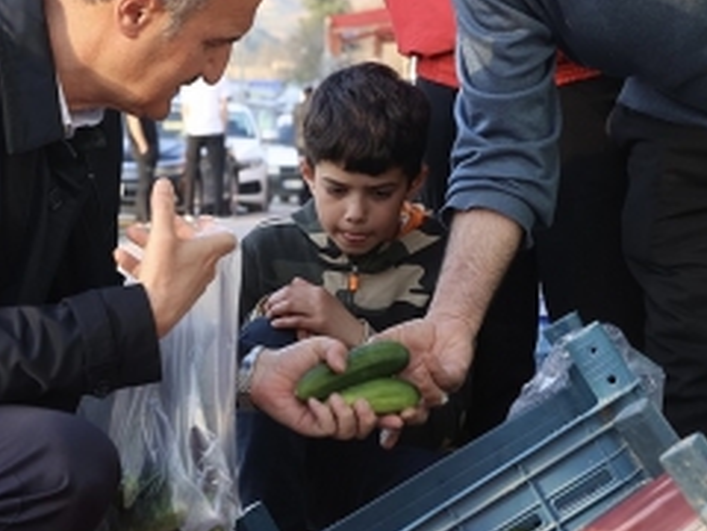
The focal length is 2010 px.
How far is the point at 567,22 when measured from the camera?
412 centimetres

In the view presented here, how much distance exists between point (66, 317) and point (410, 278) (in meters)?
1.44

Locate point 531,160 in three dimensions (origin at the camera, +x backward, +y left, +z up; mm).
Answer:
(-4085, -363, 213)

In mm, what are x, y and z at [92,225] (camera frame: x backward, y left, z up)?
(-4031, 514, 79)

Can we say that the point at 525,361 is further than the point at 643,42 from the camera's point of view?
Yes

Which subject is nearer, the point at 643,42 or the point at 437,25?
the point at 643,42

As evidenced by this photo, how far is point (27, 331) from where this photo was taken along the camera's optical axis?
355 cm

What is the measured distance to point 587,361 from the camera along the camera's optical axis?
3.23m

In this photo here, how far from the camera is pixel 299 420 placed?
3.88 m

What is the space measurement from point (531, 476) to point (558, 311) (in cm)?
168

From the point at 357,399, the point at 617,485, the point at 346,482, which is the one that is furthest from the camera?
the point at 346,482

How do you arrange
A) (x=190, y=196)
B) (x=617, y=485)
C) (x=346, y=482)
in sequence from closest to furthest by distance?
1. (x=617, y=485)
2. (x=346, y=482)
3. (x=190, y=196)

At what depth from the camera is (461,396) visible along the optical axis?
4842mm

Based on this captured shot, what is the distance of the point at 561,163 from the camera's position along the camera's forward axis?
484 centimetres

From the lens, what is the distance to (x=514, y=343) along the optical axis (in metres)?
5.08

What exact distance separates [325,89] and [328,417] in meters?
1.32

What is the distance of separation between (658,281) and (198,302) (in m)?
1.09

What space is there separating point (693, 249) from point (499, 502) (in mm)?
1153

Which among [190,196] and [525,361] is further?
[190,196]

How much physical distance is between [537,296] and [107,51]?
1860 millimetres

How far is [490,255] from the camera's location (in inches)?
156

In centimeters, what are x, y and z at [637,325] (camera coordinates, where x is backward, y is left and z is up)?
(-475, -68, -14)

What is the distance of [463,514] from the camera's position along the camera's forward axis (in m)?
3.32
